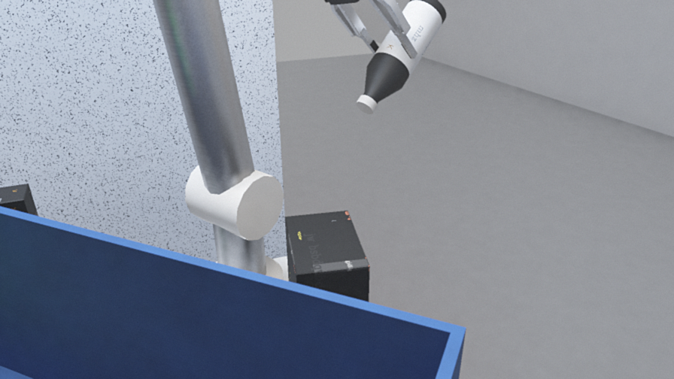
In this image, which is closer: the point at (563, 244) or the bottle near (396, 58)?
the bottle near (396, 58)
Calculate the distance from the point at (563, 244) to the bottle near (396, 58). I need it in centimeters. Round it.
~189 cm
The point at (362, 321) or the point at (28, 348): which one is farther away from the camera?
the point at (28, 348)
